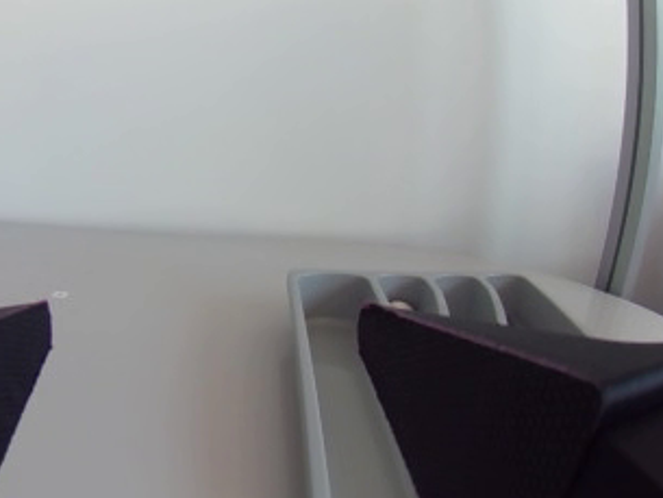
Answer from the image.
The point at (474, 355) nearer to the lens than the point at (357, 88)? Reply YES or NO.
YES
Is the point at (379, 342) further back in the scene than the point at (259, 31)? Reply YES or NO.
NO
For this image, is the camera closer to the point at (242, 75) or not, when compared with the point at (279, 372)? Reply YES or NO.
NO
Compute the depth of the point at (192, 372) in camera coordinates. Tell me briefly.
The depth is 0.417 m.
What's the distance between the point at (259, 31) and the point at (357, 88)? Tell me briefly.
I get 0.180 m.
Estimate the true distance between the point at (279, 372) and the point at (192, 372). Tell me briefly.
Around 0.078 m.
